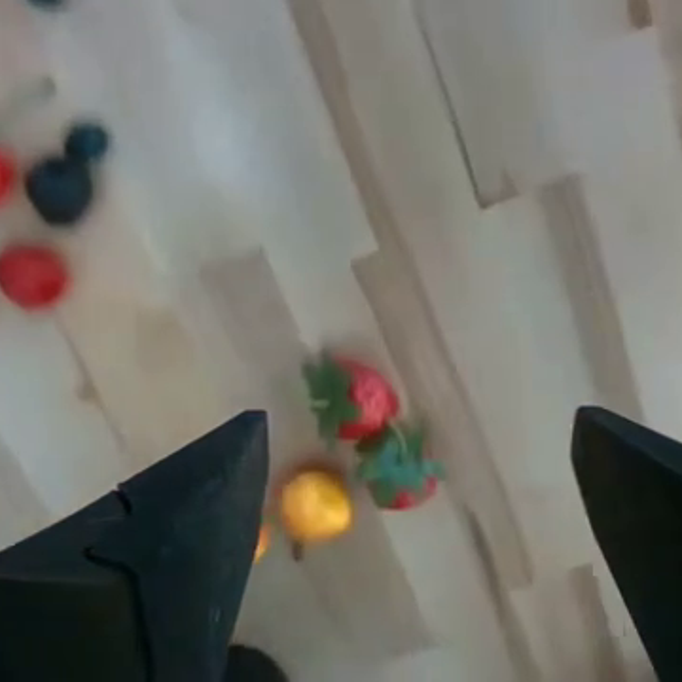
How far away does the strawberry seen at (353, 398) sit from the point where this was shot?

I'd estimate 25.1 cm.

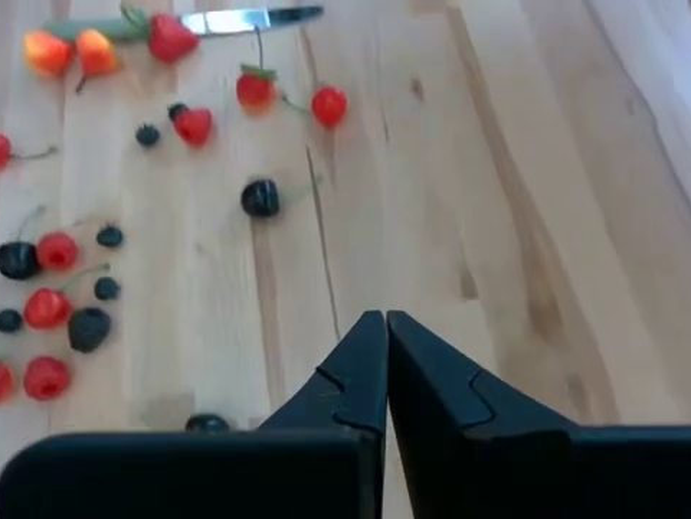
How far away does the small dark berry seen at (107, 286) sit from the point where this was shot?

I'd estimate 28.8 cm.

